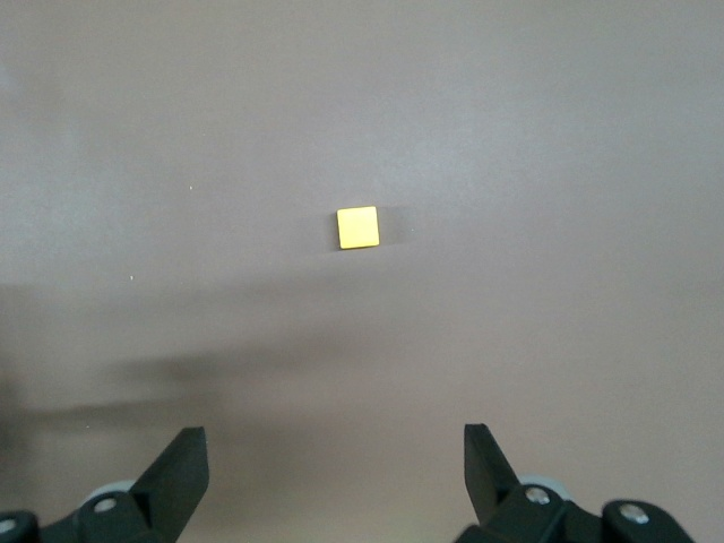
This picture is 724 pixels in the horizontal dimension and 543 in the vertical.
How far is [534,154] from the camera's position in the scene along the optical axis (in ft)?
1.964

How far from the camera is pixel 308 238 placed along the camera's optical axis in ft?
2.017

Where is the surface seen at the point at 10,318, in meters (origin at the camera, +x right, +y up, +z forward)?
(-0.515, -0.066, 0.630)

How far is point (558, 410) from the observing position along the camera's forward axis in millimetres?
649

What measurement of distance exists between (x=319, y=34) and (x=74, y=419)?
2.166 feet

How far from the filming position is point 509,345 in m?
0.636

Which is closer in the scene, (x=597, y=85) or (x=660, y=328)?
(x=597, y=85)

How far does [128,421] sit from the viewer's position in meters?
0.653

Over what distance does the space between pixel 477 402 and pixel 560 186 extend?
1.089ft

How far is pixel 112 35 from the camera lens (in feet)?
1.894

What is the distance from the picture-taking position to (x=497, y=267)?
0.620 metres

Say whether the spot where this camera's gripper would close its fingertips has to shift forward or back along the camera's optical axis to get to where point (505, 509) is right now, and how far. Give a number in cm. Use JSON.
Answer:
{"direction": "back", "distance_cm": 6.0}

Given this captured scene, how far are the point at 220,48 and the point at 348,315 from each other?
40.2cm

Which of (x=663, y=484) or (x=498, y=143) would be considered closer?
(x=498, y=143)

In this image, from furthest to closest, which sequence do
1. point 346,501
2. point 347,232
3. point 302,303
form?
point 346,501
point 302,303
point 347,232

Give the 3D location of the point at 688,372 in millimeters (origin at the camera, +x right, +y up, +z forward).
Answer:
(479, -147, 641)

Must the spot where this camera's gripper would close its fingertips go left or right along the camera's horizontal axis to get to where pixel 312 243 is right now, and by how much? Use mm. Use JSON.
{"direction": "left", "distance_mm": 62}

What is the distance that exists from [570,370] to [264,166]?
529 mm

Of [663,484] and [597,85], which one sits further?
[663,484]

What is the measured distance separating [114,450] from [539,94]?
2.637ft

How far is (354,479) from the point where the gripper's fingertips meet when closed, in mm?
563

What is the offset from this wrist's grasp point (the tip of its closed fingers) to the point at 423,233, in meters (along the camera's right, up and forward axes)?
(0.093, 0.115, 0.450)

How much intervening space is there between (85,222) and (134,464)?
0.370 m

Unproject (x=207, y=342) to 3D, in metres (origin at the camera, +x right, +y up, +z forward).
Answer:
(-0.229, -0.100, 0.636)

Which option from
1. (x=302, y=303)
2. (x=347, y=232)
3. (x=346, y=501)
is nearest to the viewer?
(x=347, y=232)

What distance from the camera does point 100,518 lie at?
0.099 metres

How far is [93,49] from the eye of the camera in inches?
22.81
